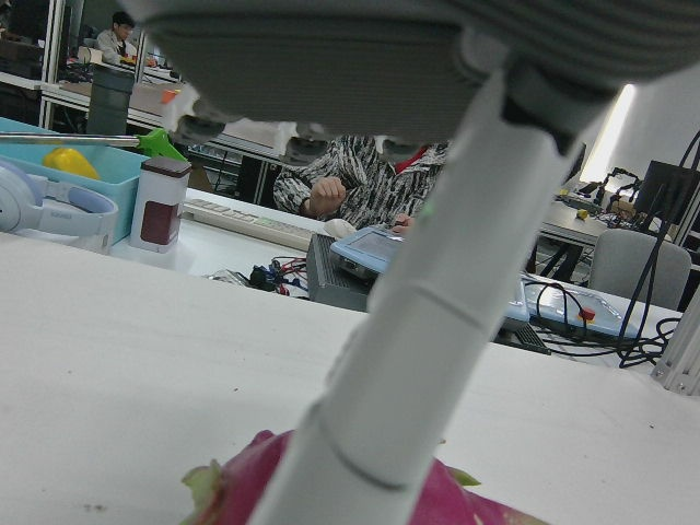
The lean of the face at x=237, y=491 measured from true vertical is 41°.
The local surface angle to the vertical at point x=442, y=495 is 83°.
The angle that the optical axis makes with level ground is 18°.
